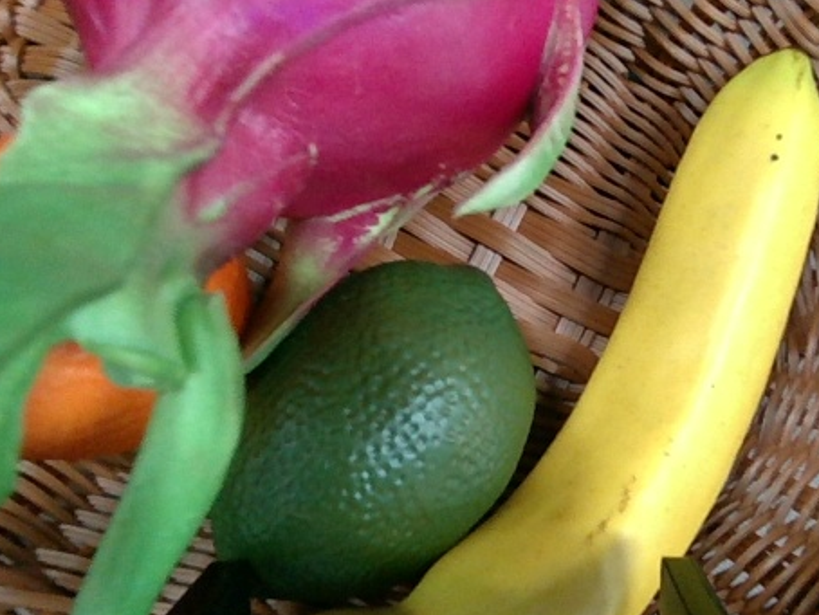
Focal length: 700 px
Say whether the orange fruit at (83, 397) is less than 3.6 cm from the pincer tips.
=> No
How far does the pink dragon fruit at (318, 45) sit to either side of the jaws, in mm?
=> My estimate is 20 mm to the left.
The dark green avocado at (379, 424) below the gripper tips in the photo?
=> No.
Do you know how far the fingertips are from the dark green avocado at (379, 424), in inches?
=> I'd put it at 2.0 in.
